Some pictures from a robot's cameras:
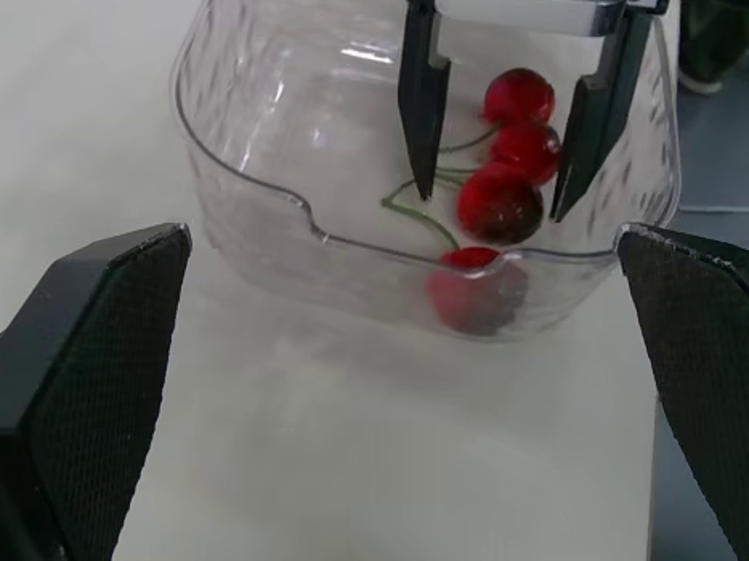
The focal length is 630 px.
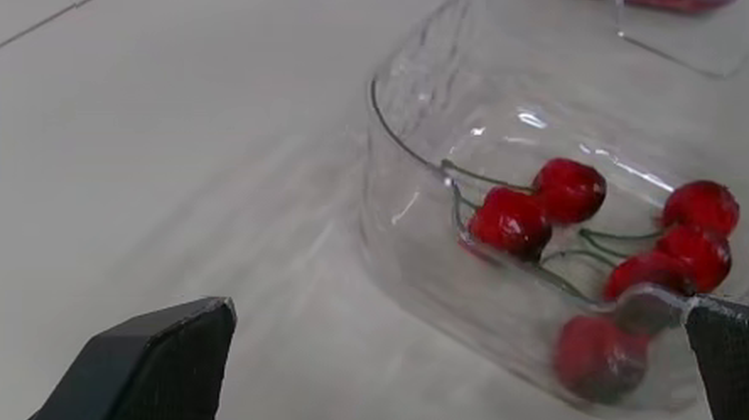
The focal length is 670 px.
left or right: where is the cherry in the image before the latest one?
right
